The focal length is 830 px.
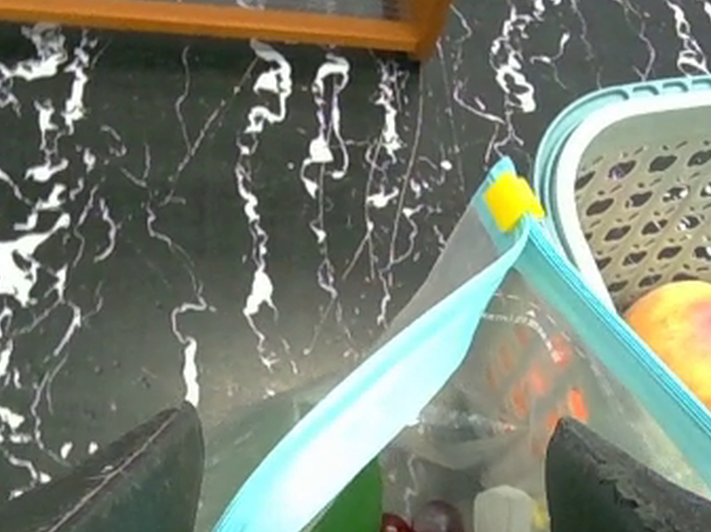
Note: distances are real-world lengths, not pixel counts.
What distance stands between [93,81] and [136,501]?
438mm

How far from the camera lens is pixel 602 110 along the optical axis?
31.6 cm

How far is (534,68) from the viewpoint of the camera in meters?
0.595

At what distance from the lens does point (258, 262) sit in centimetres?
45.7

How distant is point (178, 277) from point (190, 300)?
1.6 centimetres

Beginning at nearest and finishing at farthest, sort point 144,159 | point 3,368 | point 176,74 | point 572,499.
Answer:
point 572,499 → point 3,368 → point 144,159 → point 176,74

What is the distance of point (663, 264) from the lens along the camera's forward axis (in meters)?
0.429

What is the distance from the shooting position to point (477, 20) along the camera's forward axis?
0.611 m

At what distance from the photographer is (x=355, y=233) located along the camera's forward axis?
1.581 ft

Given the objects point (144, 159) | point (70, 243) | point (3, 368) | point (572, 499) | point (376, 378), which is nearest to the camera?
point (572, 499)

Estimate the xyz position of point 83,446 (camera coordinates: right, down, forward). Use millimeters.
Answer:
(-126, 84, 381)

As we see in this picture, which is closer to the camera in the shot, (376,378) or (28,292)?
(376,378)

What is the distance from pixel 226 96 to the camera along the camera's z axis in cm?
52.0

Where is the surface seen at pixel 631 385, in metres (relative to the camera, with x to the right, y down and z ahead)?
(0.065, 0.028, 0.191)

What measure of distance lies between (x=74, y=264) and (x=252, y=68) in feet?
0.594

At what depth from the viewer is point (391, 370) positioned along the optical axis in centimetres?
15.2

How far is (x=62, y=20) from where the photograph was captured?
1.640 feet

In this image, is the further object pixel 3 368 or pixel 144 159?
pixel 144 159

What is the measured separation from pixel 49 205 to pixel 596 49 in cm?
40.4

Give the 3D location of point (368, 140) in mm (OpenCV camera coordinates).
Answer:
(8, -77, 524)

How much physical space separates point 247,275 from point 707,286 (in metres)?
0.241

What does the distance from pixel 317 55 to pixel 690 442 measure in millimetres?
425

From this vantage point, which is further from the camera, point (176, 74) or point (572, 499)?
point (176, 74)
